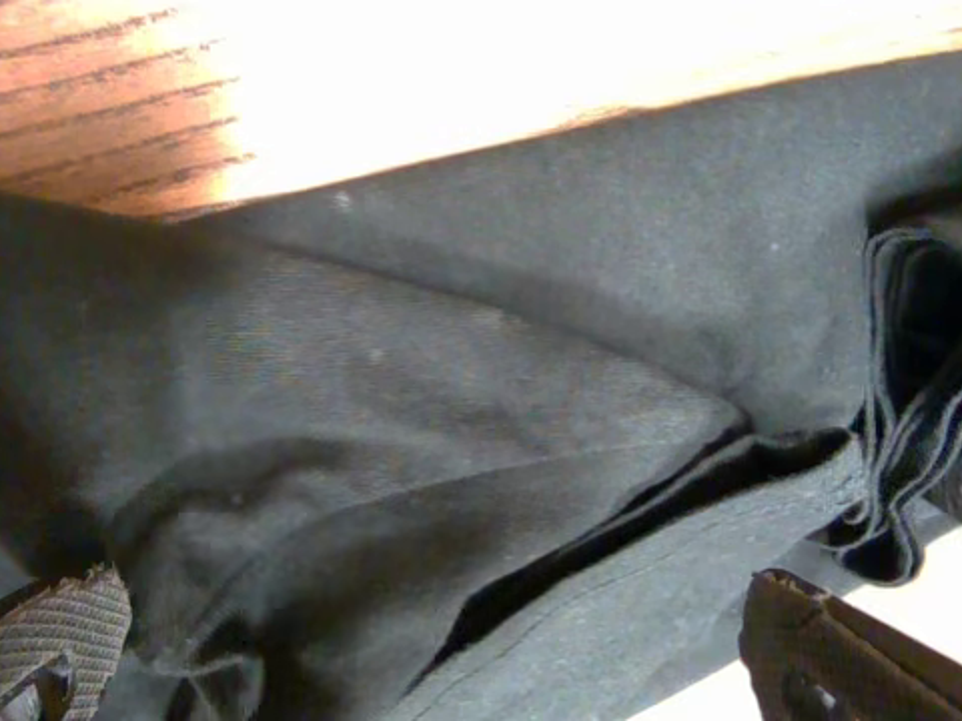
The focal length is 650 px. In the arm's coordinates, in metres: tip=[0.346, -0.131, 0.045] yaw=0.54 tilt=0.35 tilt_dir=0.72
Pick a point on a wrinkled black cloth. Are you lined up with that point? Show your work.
Wrinkled black cloth: at (437, 409)
Spot straight below the gripper: (371, 469)
Gap right in the picture: about 0.014 m
Gap up in the picture: about 0.009 m
Picture right, in the arm's axes = (cos(yaw), sin(yaw)) = (cos(0.54), sin(0.54)) = (0.858, 0.514)
Picture up, in the arm's axes = (-sin(yaw), cos(yaw)) = (-0.514, 0.858)
Move = gap right * picture right + gap up * picture up = 0.014 * (0.858, 0.514) + 0.009 * (-0.514, 0.858) = (0.007, 0.015) m
Target = tip + move = (0.346, -0.131) + (0.007, 0.015) = (0.353, -0.116) m
Distance to move = sqrt(0.007^2 + 0.015^2) = 0.017 m
Lined up (within 0.02 m)? 0.017 < 0.02, so yes
